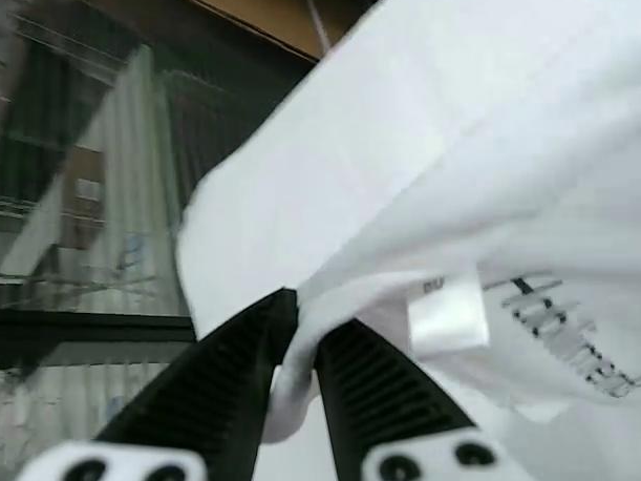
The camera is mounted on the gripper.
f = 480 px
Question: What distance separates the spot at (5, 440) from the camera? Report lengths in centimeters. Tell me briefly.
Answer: Depth: 48.8 centimeters.

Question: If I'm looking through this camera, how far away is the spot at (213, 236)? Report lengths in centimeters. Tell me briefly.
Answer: Estimated at 56.7 centimeters.

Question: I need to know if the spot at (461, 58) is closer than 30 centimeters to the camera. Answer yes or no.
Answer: No.

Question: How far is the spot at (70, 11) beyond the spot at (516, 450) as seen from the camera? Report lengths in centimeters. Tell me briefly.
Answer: 47.9 centimeters, approximately.

